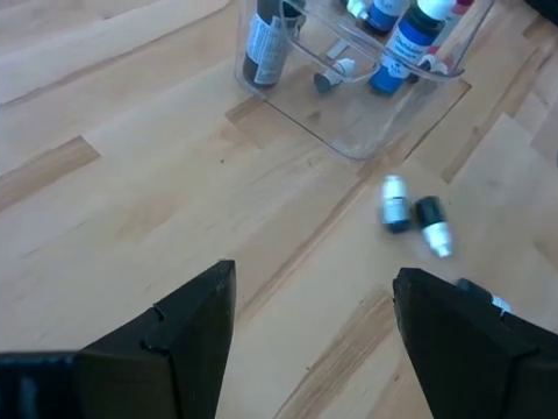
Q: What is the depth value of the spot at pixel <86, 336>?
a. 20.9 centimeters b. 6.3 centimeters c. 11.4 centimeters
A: a.
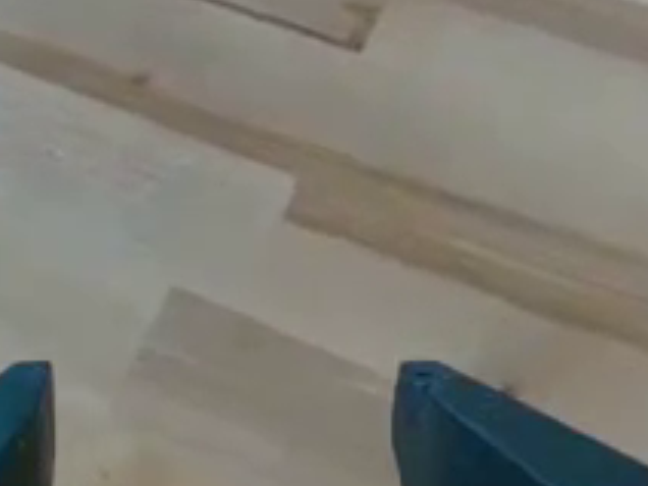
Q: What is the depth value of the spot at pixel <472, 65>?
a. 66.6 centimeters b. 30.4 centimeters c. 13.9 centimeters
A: b.
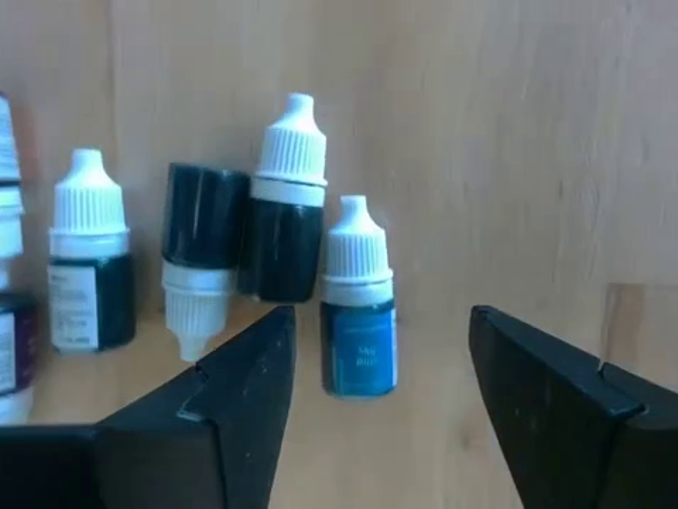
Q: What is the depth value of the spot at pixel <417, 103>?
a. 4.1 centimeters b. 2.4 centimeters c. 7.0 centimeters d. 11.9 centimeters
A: d.
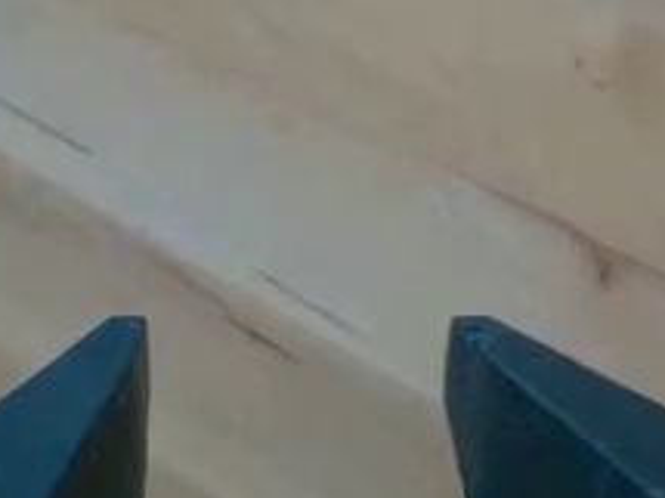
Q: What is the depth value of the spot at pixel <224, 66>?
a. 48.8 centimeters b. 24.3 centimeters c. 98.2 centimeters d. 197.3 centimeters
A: b.
